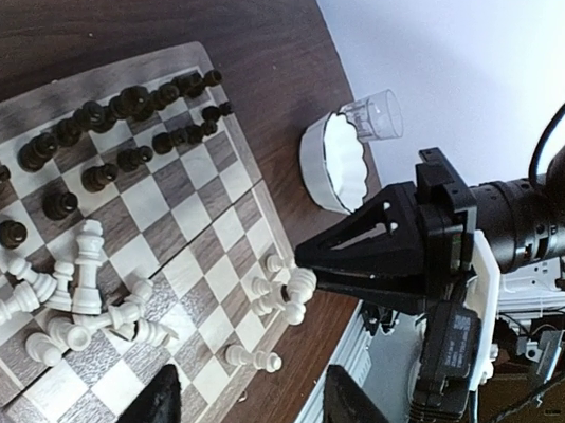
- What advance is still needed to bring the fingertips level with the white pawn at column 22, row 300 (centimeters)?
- approximately 5.3 centimeters
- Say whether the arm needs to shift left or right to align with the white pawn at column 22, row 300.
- left
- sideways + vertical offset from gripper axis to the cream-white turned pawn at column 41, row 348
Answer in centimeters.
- left 11.1 centimeters, then down 4.9 centimeters
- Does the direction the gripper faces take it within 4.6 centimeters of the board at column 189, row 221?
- nope
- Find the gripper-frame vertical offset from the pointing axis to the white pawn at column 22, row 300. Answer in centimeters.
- down 2.4 centimeters
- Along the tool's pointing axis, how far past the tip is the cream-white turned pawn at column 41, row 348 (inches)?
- approximately 1.7 inches
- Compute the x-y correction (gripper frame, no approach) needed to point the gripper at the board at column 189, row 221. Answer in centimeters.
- left 4.9 centimeters, then down 4.0 centimeters
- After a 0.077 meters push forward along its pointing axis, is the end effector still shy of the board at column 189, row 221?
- yep
